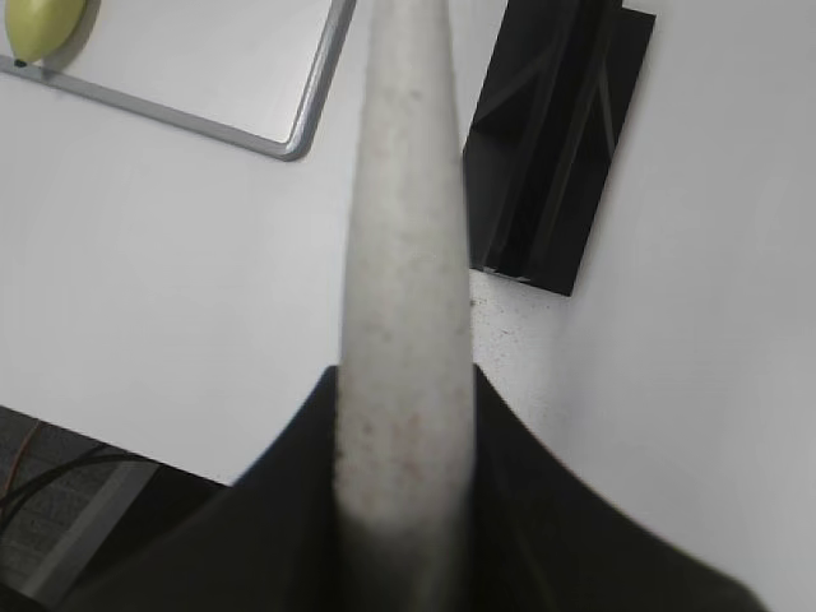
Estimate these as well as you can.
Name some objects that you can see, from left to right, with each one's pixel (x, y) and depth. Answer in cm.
yellow-green fruit: [35, 28], 34.3 cm
gray metal frame: [300, 139], 35.6 cm
black metal bracket: [550, 115], 22.6 cm

